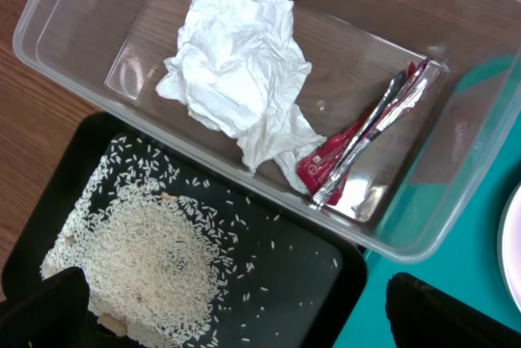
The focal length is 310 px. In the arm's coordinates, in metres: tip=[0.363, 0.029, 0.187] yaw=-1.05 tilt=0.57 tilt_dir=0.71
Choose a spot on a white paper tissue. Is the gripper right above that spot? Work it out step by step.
White paper tissue: pixel (239, 69)
Spot straight below the gripper: (262, 233)
Gap right in the picture: about -0.020 m
Gap up in the picture: about 0.140 m
Picture right, in the arm's axes = (cos(yaw), sin(yaw)) = (cos(-1.05), sin(-1.05)) = (0.498, -0.867)
Picture up, in the arm's axes = (-sin(yaw), cos(yaw)) = (0.867, 0.498)
Move = gap right * picture right + gap up * picture up = -0.020 * (0.498, -0.867) + 0.140 * (0.867, 0.498) = (0.111, 0.087) m
Target = tip + move = (0.363, 0.029) + (0.111, 0.087) = (0.474, 0.116) m
Length of the move = sqrt(0.111^2 + 0.087^2) = 0.141 m
Lined up (within 0.02 m)? 0.141 >= 0.02, so no
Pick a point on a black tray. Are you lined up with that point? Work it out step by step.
Black tray: pixel (294, 271)
Spot straight below the gripper: (262, 233)
Gap right in the picture: about 0.029 m
Gap up in the picture: about -0.033 m
Picture right, in the arm's axes = (cos(yaw), sin(yaw)) = (cos(-1.05), sin(-1.05)) = (0.498, -0.867)
Picture up, in the arm's axes = (-sin(yaw), cos(yaw)) = (0.867, 0.498)
Move = gap right * picture right + gap up * picture up = 0.029 * (0.498, -0.867) + (-0.033) * (0.867, 0.498) = (-0.014, -0.042) m
Target = tip + move = (0.363, 0.029) + (-0.014, -0.042) = (0.349, -0.013) m
Length of the move = sqrt((-0.014)^2 + (-0.042)^2) = 0.044 m
Lined up (within 0.02 m)? 0.044 >= 0.02, so no
